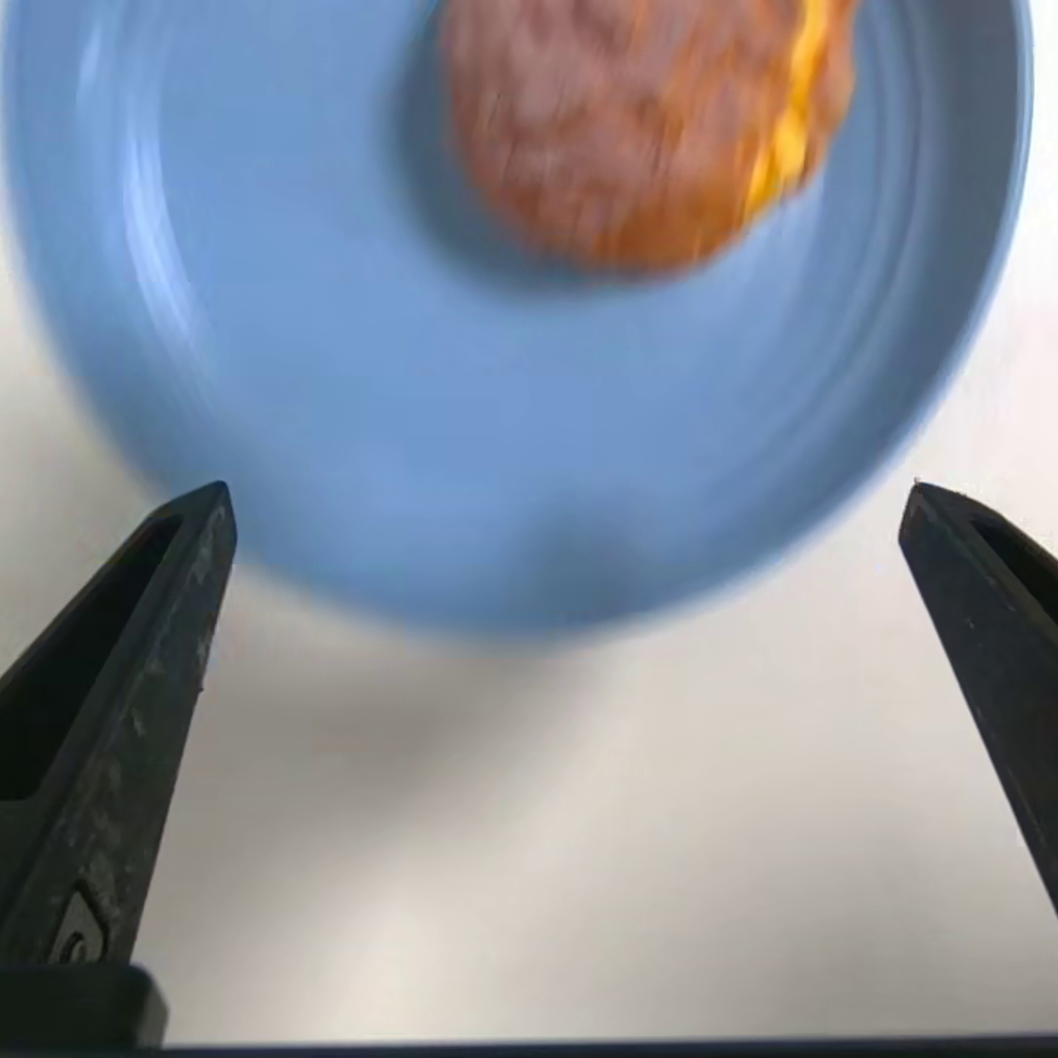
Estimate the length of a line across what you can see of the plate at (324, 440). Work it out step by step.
Real size ≈ 19.5 cm
Opposite edges: (43, 318), (982, 318)
Size in the image = 982 − 43 = 939 px
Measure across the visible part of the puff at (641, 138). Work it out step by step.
Real size ≈ 7.0 cm
Opposite edges: (450, 138), (830, 138)
Size in the image = 830 − 450 = 380 px
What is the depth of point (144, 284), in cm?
21.2
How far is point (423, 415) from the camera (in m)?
0.22
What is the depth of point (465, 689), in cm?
24.7
